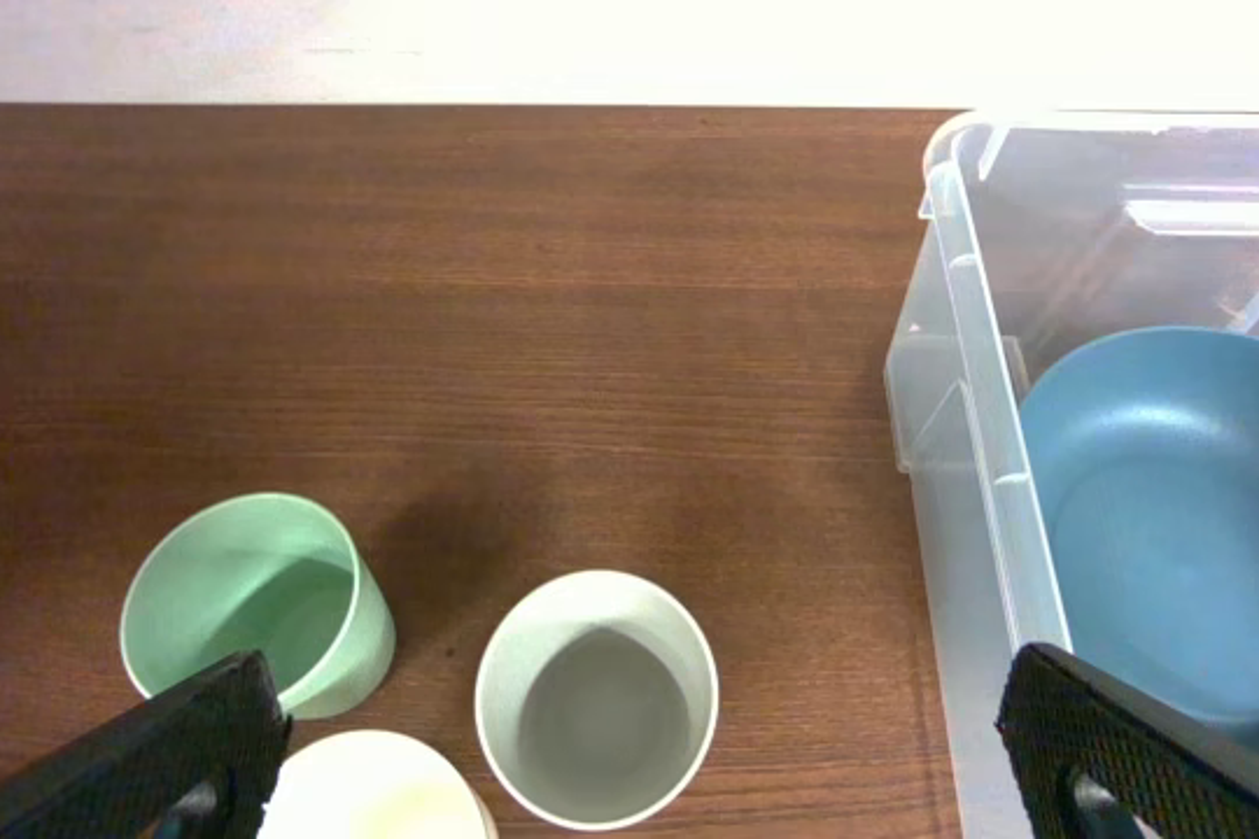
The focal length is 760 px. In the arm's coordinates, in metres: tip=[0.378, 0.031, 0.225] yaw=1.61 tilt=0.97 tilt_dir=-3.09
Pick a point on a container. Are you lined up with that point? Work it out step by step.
Container: pixel (1122, 222)
Going straight down, the gripper lands at: (650, 787)
Error right in the image ~ 0.194 m
Error up in the image ~ 0.209 m
Image right, in the arm's axes = (cos(yaw), sin(yaw)) = (cos(1.61), sin(1.61)) = (-0.039, 0.999)
Image up, in the arm's axes = (-sin(yaw), cos(yaw)) = (-0.999, -0.039)
Move = error right * image right + error up * image up = 0.194 * (-0.039, 0.999) + 0.209 * (-0.999, -0.039) = (-0.216, 0.186) m
Target = tip + move = (0.378, 0.031) + (-0.216, 0.186) = (0.162, 0.217) m
Length of the move = sqrt((-0.216)**2 + 0.186**2) = 0.285 m
Lined up (within 0.02 m)? 0.285 >= 0.02, so no
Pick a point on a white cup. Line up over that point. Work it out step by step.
White cup: pixel (598, 691)
Going straight down, the gripper lands at: (650, 787)
Error right in the image ~ -0.022 m
Error up in the image ~ 0.040 m
Image right, in the arm's axes = (cos(yaw), sin(yaw)) = (cos(1.61), sin(1.61)) = (-0.039, 0.999)
Image up, in the arm's axes = (-sin(yaw), cos(yaw)) = (-0.999, -0.039)
Move = error right * image right + error up * image up = -0.022 * (-0.039, 0.999) + 0.040 * (-0.999, -0.039) = (-0.039, -0.024) m
Target = tip + move = (0.378, 0.031) + (-0.039, -0.024) = (0.339, 0.007) m
Length of the move = sqrt((-0.039)**2 + (-0.024)**2) = 0.046 m
Lined up already (within 0.02 m)? 0.046 >= 0.02, so no
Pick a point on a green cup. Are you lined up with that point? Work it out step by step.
Green cup: pixel (252, 581)
Going straight down, the gripper lands at: (650, 787)
Error right in the image ~ -0.163 m
Error up in the image ~ 0.075 m
Image right, in the arm's axes = (cos(yaw), sin(yaw)) = (cos(1.61), sin(1.61)) = (-0.039, 0.999)
Image up, in the arm's axes = (-sin(yaw), cos(yaw)) = (-0.999, -0.039)
Move = error right * image right + error up * image up = -0.163 * (-0.039, 0.999) + 0.075 * (-0.999, -0.039) = (-0.069, -0.166) m
Target = tip + move = (0.378, 0.031) + (-0.069, -0.166) = (0.309, -0.135) m
Length of the move = sqrt((-0.069)**2 + (-0.166)**2) = 0.180 m
Lined up (within 0.02 m)? 0.180 >= 0.02, so no
